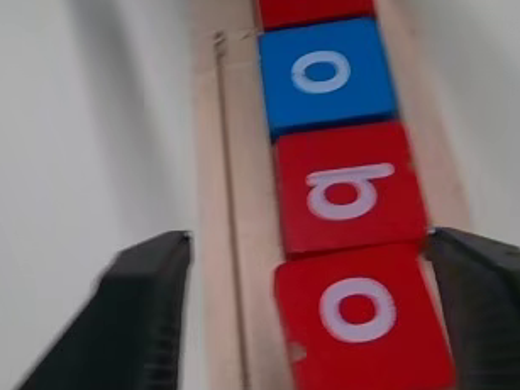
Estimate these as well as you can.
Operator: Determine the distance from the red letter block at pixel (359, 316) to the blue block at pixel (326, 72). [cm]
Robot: 6.4 cm
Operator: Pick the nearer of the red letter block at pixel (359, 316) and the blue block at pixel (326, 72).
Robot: the red letter block
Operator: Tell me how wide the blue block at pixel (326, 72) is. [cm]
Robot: 3.0 cm
